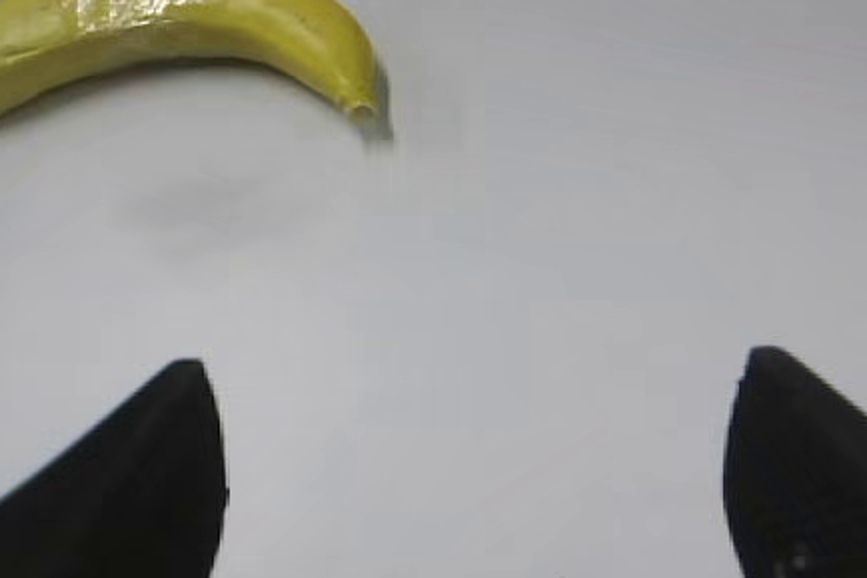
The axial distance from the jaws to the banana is twenty-six centimetres.
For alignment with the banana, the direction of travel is left.
